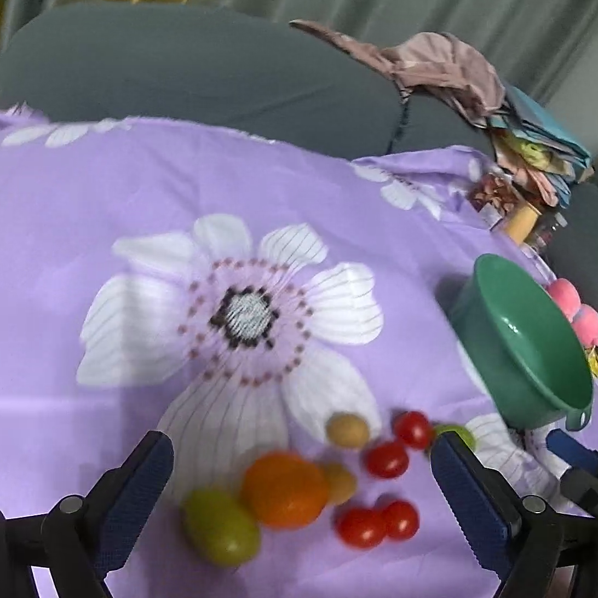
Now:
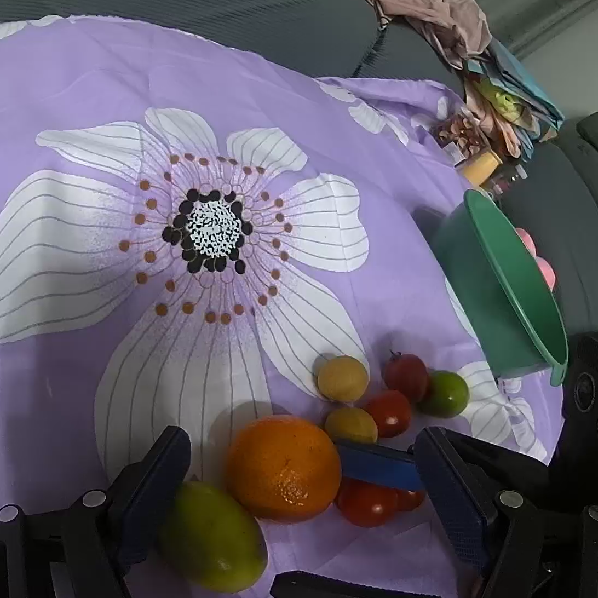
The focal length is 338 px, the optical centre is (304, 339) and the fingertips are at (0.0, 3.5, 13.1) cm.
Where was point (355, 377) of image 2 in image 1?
[357, 428]
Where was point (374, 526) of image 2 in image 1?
[366, 549]
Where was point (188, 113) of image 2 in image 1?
[229, 217]
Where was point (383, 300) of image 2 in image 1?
[394, 365]
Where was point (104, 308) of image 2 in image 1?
[167, 372]
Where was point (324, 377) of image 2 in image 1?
[334, 429]
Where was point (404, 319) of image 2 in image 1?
[414, 380]
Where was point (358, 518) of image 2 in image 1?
[352, 540]
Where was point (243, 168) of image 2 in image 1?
[271, 268]
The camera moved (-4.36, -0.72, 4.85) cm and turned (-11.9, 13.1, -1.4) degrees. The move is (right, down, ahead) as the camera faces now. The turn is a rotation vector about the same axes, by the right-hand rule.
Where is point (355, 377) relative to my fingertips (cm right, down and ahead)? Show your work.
Match in image 1: (357, 428)
Lens distortion: small
With the camera's turn undone = (357, 428) rotated by (11.9, -13.1, 1.4) degrees = (277, 355)
Parallax in x = 277 − 355 = -78 px
Pixels from centre = 277 − 304 = -27 px
Depth = (focal length × move right − pixels from centre × move ahead) / parallax = (338 × (-4.36) − (-27) × 4.85) / (-78) = (-1473.68 − (-130.95)) / (-78) = -1342.73 / (-78) = 17.2 cm
Right of the camera = (x − centre x) × depth / focal length = (355 − 304) × 17.2 / 338 = 2.6 cm
Down from the camera = (y − centre y) × depth / focal length = (377 − 339) × 17.2 / 338 = 1.9 cm
Offset = (right, down, depth) − fingertips = (2.6, 1.9, 17.2) − (0.0, 3.5, 13.1) = (2.6, -1.6, 4.1) cm
If I closed now, would that point be between the fingertips? no
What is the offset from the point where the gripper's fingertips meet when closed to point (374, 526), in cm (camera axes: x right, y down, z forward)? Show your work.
Match in image 1: (366, 549)
Lens distortion: large, but it mostly cancels out here
With the camera's turn undone = (366, 549) rotated by (11.9, -13.1, 1.4) degrees = (282, 460)
Parallax in x = 282 − 374 = -92 px
Pixels from centre = 282 − 304 = -22 px
Depth = (focal length × move right − pixels from centre × move ahead) / parallax = (338 × (-4.36) − (-22) × 4.85) / (-92) = (-1473.68 − (-106.7)) / (-92) = -1366.98 / (-92) = 14.9 cm
Right of the camera ≈ 3.5 cm
Down from the camera ≈ 9.4 cm
Offset = (right, down, depth) − fingertips = (3.5, 9.4, 14.9) − (0.0, 3.5, 13.1) = (3.5, 5.9, 1.8) cm
If I closed now, would that point be between the fingertips? no
